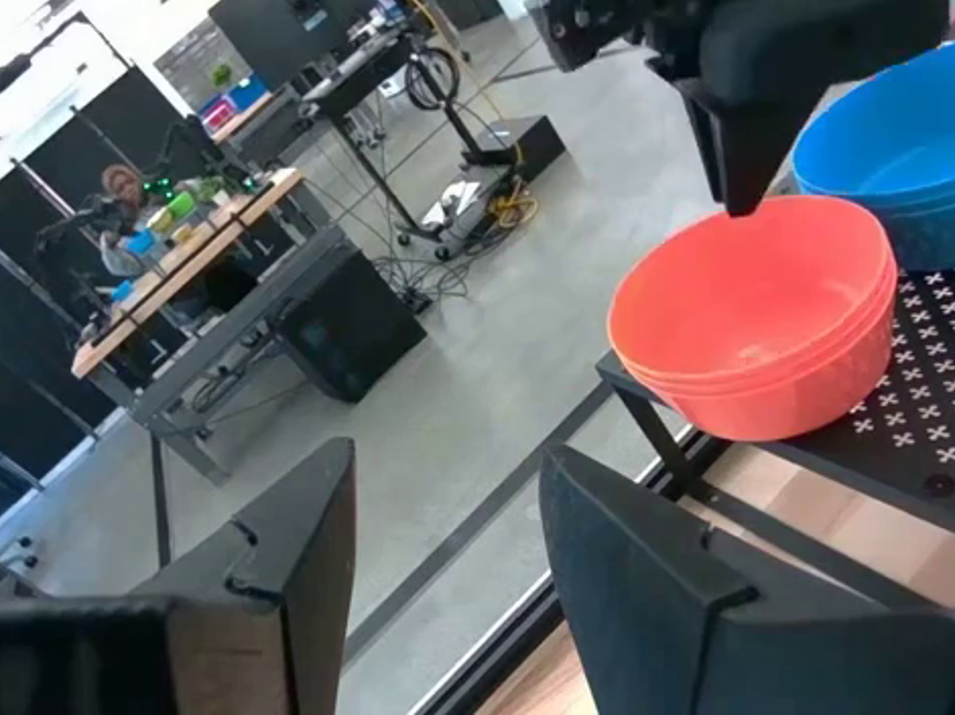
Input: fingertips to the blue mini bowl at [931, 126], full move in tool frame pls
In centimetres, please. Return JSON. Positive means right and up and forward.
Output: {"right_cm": 26.9, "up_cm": 5.2, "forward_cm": 26.4}
